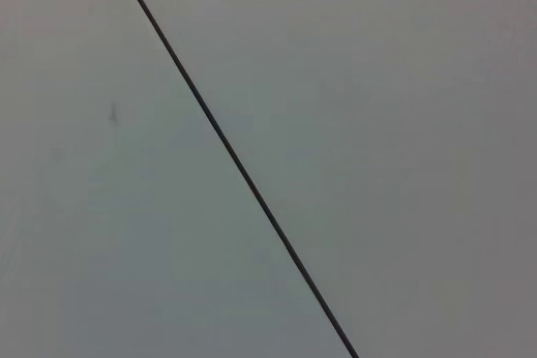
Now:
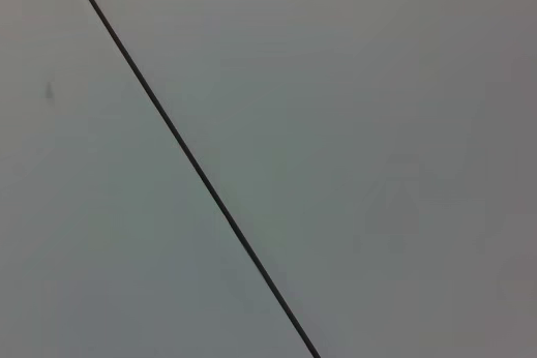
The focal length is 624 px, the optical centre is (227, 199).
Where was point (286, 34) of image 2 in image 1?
[347, 60]
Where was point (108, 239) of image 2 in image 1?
[167, 261]
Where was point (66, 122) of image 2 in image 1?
[129, 145]
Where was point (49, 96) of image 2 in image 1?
[113, 119]
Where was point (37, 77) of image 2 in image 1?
[102, 100]
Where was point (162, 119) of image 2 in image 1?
[222, 143]
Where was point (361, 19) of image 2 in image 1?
[425, 45]
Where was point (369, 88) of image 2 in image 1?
[432, 115]
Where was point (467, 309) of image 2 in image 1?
[530, 345]
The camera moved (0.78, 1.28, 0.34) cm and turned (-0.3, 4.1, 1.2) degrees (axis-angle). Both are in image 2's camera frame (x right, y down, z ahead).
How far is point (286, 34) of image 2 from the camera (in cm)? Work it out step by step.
In image 1: (347, 60)
Lens distortion: small
Without the rotation = (347, 60) rotated by (0.3, -4.1, -1.2) degrees = (298, 56)
Disparity in y = 56 - 34 = 22 px
Pixels from centre = 56 - 199 = -143 px
Depth = (focal length * move down - pixels from centre * move ahead) / disparity = (624 * 1.28 - (-143) * 0.34) / 22 = (798.72 - (-48.62)) / 22 = 847.34 / 22 = 38.5 cm
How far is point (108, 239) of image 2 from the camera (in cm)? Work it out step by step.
In image 1: (167, 261)
Lens distortion: small
Without the rotation = (167, 261) rotated by (0.3, -4.1, -1.2) degrees = (123, 260)
Disparity in y = 260 - 239 = 21 px
Pixels from centre = 260 - 199 = 61 px
Depth = (focal length * move down - pixels from centre * move ahead) / disparity = (624 * 1.28 - 61 * 0.34) / 21 = (798.72 - 20.74) / 21 = 777.98 / 21 = 37.0 cm
